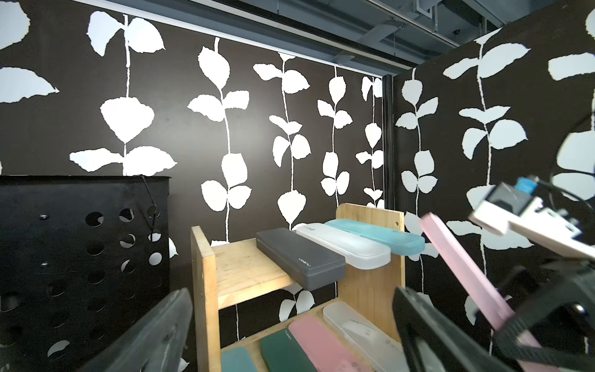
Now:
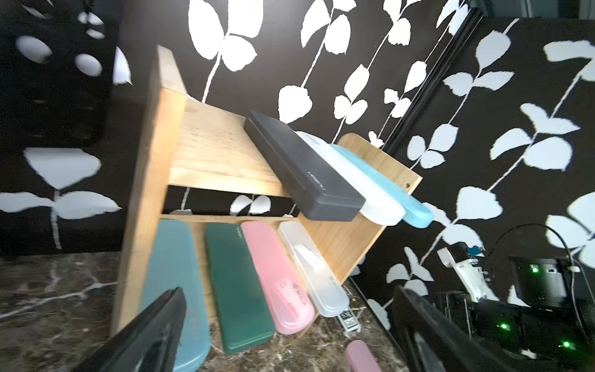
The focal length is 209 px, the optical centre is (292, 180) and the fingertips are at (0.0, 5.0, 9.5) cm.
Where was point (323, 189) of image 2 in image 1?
[308, 266]
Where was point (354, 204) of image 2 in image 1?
[337, 265]
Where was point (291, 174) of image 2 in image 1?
[289, 265]
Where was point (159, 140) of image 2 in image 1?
[207, 285]
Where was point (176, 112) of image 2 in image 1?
[212, 266]
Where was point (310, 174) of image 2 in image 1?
[299, 259]
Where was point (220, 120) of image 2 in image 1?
[240, 250]
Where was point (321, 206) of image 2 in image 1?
[311, 278]
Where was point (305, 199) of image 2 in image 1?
[302, 279]
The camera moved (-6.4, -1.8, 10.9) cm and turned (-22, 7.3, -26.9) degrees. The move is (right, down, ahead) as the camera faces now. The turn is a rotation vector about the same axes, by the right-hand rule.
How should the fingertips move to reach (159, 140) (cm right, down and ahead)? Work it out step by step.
Match in image 1: (207, 285)
Lens distortion: small, but non-square pixels can throw off triangulation
Estimated depth ~ 13.7 cm
Right of the camera = (x - centre x) * depth / focal length = (159 - 292) * 13.7 / 209 = -8.7 cm
Down from the camera = (y - centre y) * depth / focal length = (140 - 180) * 13.7 / 209 = -2.6 cm
Offset = (right, down, depth) - fingertips = (-8.7, -2.6, 13.7) - (0.0, 5.0, 9.5) = (-8.7, -7.6, 4.2) cm
Between the fingers? no
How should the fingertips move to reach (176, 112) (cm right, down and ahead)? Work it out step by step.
Match in image 1: (212, 266)
Lens distortion: small, but non-square pixels can throw off triangulation
Estimated depth ~ 13.3 cm
Right of the camera ~ -7.4 cm
Down from the camera ~ -4.1 cm
Offset = (right, down, depth) - fingertips = (-7.4, -4.1, 13.3) - (0.0, 5.0, 9.5) = (-7.4, -9.1, 3.8) cm
Between the fingers? no
